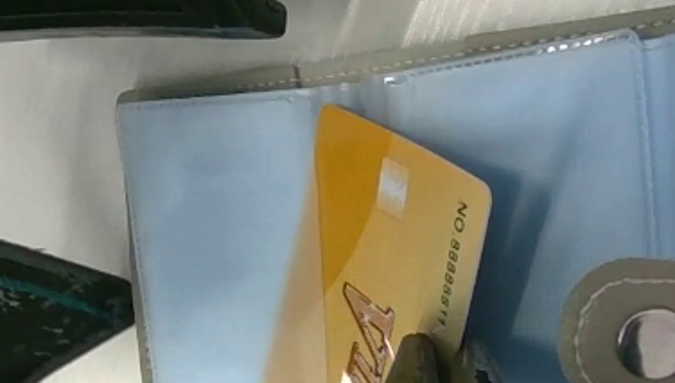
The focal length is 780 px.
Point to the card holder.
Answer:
(562, 133)

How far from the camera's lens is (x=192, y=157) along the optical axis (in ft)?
0.642

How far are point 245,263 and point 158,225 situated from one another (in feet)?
0.101

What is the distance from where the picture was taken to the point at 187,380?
201 mm

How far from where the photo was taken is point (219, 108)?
18.9 cm

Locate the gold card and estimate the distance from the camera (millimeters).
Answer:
(390, 250), 155 millimeters

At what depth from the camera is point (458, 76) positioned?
15.1 cm

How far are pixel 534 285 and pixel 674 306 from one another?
0.033 meters

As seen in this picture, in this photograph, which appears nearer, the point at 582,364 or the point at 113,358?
the point at 582,364

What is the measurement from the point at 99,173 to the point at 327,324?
93 millimetres

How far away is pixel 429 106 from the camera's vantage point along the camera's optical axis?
0.507ft

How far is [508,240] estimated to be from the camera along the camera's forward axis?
142mm

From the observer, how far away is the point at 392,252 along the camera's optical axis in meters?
0.155

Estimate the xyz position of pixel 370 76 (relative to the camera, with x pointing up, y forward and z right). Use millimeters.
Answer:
(24, 168, 8)

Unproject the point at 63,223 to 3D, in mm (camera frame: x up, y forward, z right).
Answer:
(-10, 240, -79)

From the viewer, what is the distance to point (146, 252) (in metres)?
0.208

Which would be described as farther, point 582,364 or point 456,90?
point 456,90

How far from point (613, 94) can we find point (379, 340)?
67 mm
